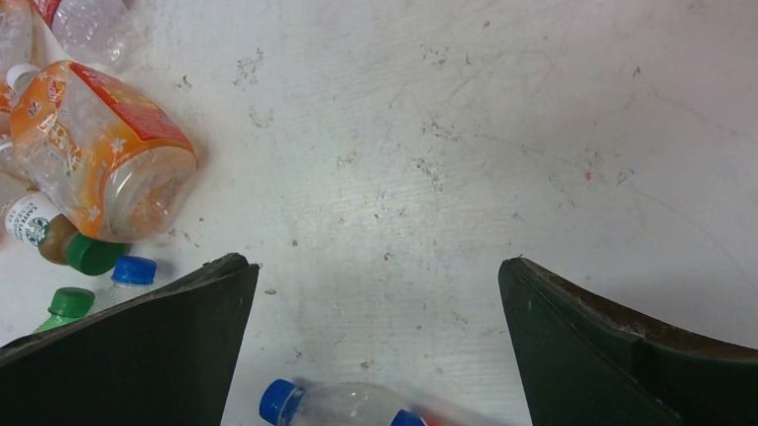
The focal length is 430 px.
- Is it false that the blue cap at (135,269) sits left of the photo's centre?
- No
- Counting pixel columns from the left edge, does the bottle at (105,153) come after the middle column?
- No
